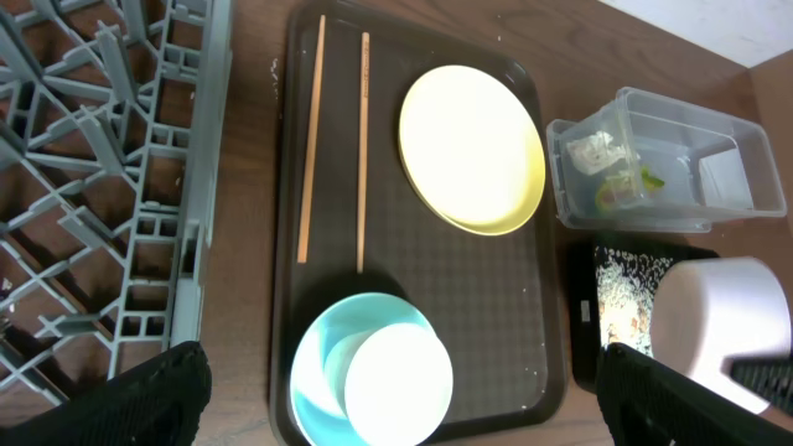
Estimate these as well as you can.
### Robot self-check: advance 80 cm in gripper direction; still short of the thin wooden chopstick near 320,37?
no

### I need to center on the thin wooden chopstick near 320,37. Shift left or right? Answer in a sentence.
The thin wooden chopstick near 320,37 is positioned to the gripper's left.

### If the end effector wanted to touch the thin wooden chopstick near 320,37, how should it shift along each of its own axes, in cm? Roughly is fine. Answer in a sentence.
In the end effector's frame, the offset from the fingertips to the thin wooden chopstick near 320,37 is 8 cm left, 6 cm up and 35 cm forward.

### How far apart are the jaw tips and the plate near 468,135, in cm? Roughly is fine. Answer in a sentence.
The gap between the jaw tips and the plate near 468,135 is about 38 cm.

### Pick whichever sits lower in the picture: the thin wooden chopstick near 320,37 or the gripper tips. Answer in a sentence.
In the picture, the gripper tips appear lower than the thin wooden chopstick near 320,37.

